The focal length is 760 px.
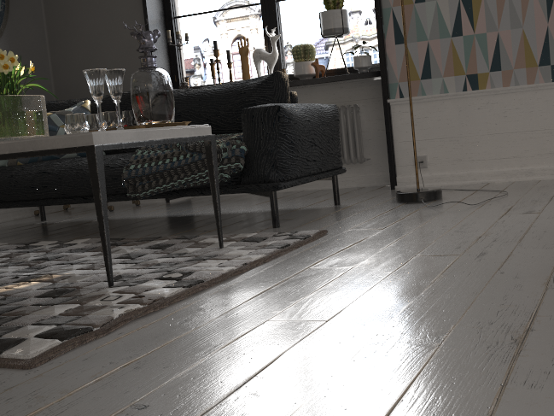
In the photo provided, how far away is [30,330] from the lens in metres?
1.91

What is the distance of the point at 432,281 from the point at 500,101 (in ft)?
9.48

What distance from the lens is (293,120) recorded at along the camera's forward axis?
3.62m

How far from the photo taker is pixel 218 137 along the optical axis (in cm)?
387

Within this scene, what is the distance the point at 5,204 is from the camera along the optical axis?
425 cm

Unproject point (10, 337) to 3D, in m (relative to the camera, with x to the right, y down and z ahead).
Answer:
(-0.64, 0.31, 1.88)

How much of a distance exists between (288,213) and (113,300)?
207cm

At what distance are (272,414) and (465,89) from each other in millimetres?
3866

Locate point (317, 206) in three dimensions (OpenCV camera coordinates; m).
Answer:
(0.24, -0.01, 4.41)

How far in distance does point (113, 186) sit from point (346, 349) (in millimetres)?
2566

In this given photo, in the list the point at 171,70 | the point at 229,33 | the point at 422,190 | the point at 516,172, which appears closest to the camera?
the point at 422,190

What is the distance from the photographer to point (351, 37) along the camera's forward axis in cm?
3706

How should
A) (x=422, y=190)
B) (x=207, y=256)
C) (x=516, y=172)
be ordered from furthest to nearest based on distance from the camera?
(x=516, y=172) → (x=422, y=190) → (x=207, y=256)

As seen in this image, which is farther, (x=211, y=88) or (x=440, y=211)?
(x=211, y=88)

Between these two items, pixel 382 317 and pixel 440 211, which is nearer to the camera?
pixel 382 317

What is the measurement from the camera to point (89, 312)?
2.07 m

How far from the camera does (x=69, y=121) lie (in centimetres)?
285

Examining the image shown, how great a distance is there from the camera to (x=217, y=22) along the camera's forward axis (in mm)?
40141

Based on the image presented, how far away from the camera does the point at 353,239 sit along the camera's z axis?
118 inches

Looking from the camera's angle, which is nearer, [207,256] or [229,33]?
[207,256]

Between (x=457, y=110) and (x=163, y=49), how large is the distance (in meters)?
2.34

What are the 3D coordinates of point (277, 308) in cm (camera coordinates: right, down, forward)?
(0, 26, 197)

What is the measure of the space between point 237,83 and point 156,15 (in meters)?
1.76
